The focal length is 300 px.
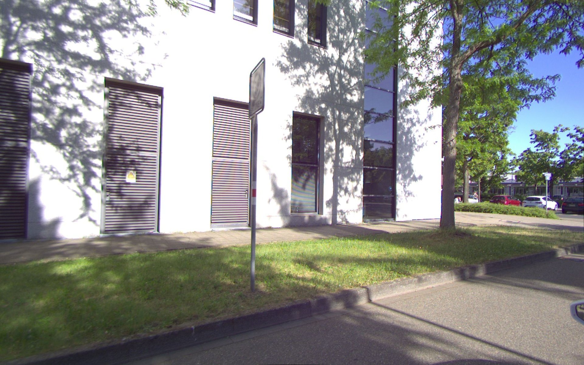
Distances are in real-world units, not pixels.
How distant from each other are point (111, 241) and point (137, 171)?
227 cm

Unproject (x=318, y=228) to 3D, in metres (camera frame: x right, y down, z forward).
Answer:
(0.87, 1.52, 10.79)

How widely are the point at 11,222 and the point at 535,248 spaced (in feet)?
42.4

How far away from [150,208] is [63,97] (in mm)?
3529

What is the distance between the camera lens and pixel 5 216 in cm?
737

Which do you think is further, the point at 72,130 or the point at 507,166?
the point at 507,166

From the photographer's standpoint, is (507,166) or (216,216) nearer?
(216,216)

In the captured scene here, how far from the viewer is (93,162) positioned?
26.5 feet

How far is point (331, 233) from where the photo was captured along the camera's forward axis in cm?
960

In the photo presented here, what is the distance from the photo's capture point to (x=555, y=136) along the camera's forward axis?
35.2 meters

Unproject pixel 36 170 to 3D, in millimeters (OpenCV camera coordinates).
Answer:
(-6421, -336, 7469)

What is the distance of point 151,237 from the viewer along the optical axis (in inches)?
330

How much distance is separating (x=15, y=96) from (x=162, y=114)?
3.38 m

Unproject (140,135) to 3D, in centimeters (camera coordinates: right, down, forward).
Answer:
(-457, -140, 893)

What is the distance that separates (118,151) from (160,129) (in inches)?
50.8

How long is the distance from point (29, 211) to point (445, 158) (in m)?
11.0

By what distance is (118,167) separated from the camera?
8613 millimetres

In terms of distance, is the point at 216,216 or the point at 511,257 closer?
the point at 511,257

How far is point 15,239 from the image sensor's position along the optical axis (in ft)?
24.6

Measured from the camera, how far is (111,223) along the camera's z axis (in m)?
8.51

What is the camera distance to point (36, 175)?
24.5 feet

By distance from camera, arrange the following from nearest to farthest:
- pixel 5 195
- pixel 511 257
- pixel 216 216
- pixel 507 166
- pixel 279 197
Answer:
1. pixel 511 257
2. pixel 5 195
3. pixel 216 216
4. pixel 279 197
5. pixel 507 166

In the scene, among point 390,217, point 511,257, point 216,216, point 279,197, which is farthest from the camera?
point 390,217
